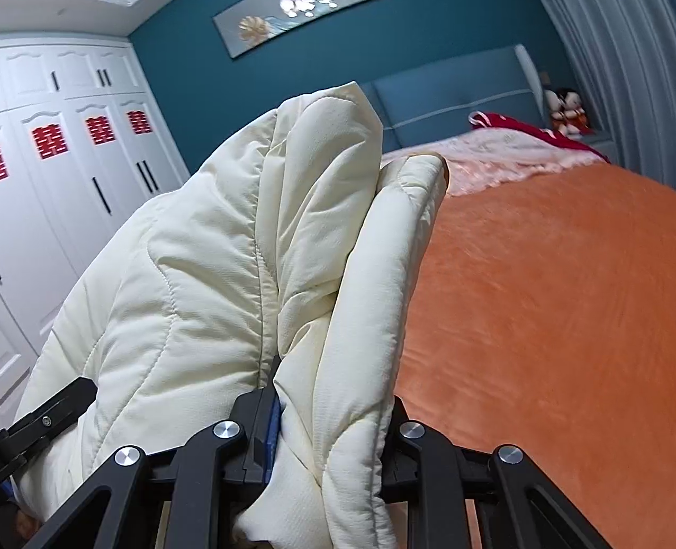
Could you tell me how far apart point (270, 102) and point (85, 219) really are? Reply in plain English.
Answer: Taking depth into account, point (270, 102) and point (85, 219) are 127.0 centimetres apart.
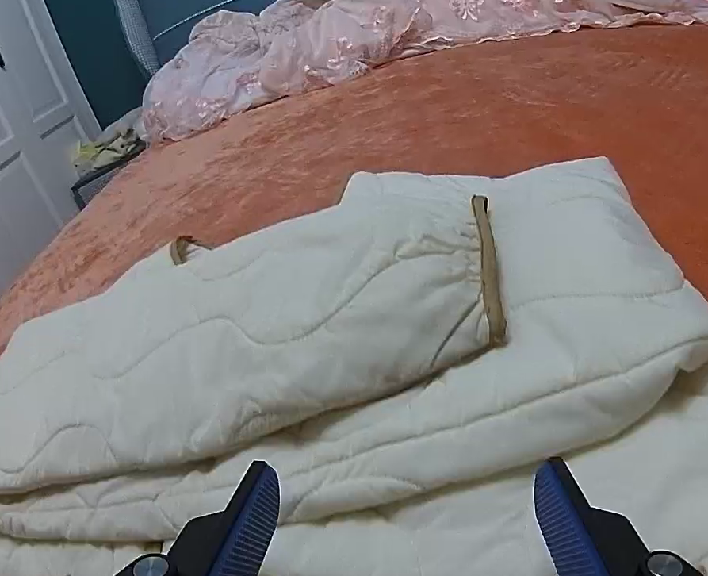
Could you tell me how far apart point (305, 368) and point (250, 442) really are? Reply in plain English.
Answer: Taking depth into account, point (305, 368) and point (250, 442) are 4.1 centimetres apart.
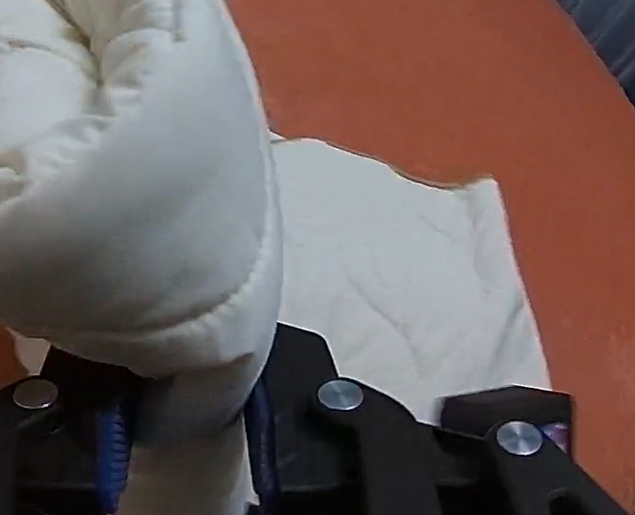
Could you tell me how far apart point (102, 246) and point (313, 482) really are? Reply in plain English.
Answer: Taking depth into account, point (102, 246) and point (313, 482) are 4.3 centimetres apart.
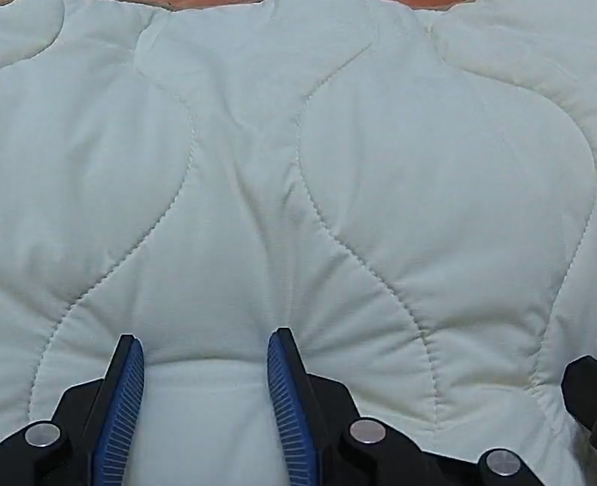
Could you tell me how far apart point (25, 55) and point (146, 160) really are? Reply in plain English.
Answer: Taking depth into account, point (25, 55) and point (146, 160) are 7.3 centimetres apart.
